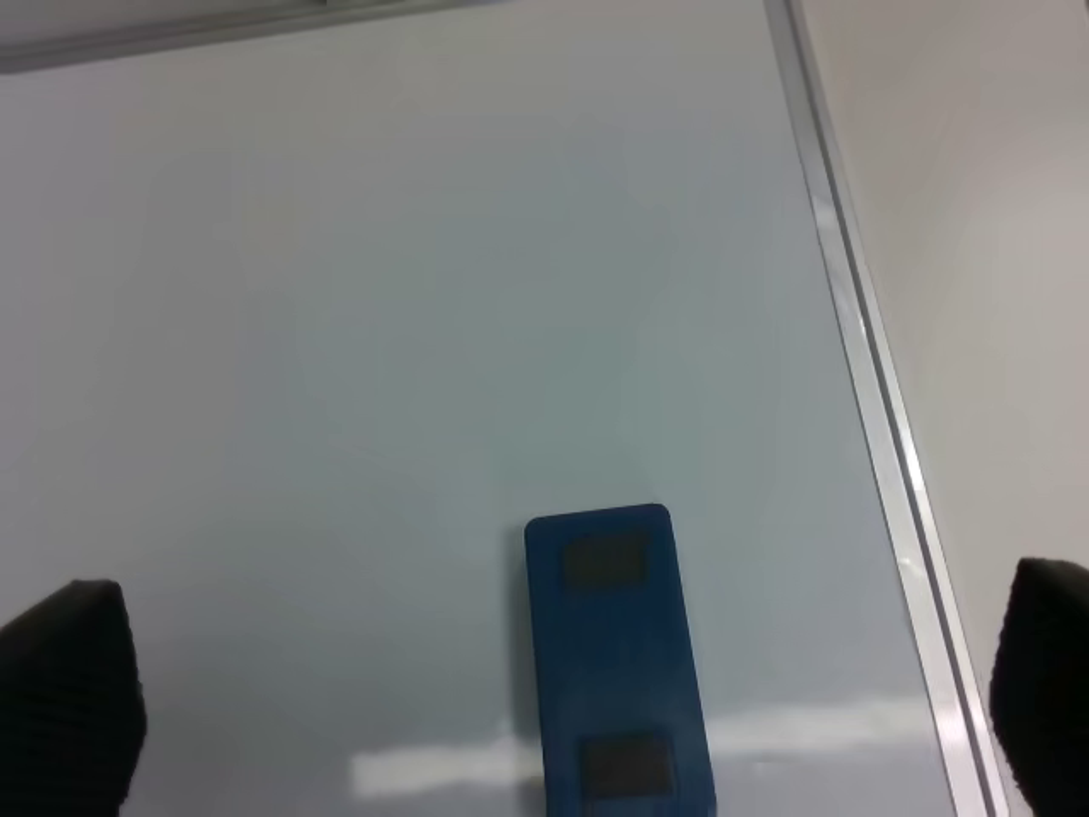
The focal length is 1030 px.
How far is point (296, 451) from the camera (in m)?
0.434
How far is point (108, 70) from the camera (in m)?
0.551
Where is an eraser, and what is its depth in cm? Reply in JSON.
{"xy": [616, 654], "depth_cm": 35.2}
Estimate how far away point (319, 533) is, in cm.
41.6
